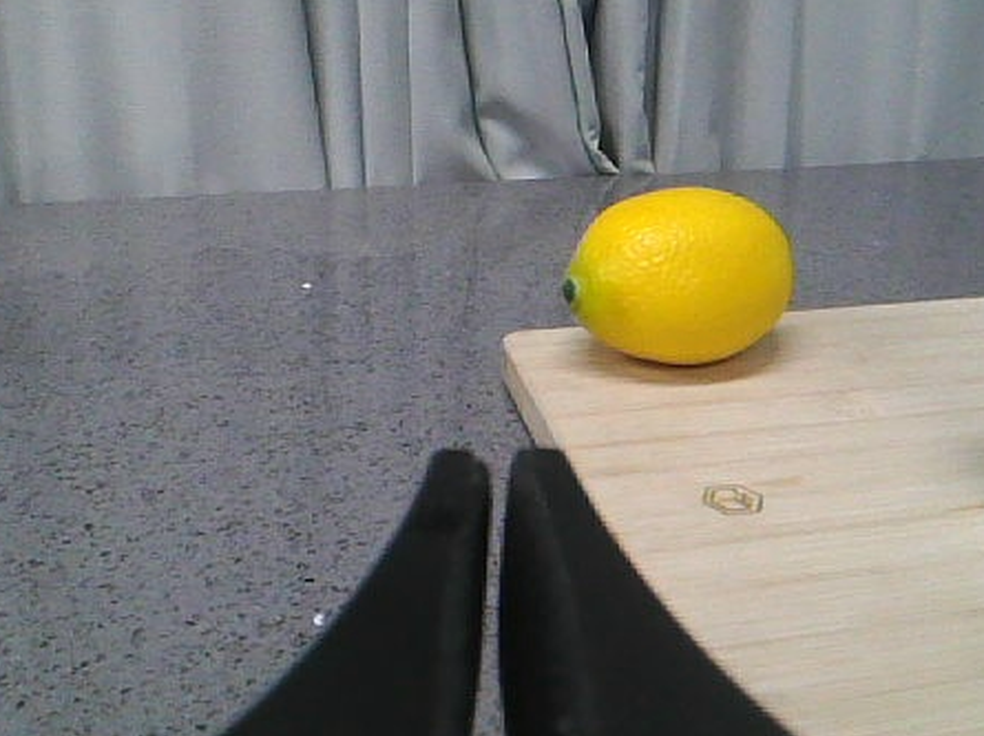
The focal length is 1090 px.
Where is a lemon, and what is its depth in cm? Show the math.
Location: (679, 277)
Edges: (567, 275), (792, 275)
Size in the image = 792 - 567 = 225 px
Actual size ≈ 8.2 cm
Distance = focal length × actual size / size in the image = 1090 × 8.2 / 225 = 39.7 cm
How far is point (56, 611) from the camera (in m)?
0.298
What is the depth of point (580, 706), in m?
0.069
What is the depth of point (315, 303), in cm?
52.6
